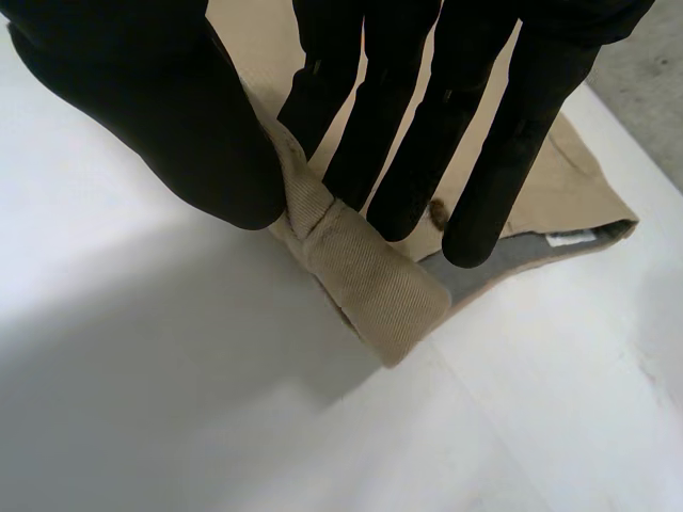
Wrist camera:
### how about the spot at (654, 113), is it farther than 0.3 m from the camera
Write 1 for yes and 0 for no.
1

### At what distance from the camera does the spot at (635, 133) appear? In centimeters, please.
58.0

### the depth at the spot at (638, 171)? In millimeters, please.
543

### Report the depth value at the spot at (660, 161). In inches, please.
22.6

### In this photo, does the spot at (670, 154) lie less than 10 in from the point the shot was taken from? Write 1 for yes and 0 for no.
0

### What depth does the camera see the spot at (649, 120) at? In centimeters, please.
56.6

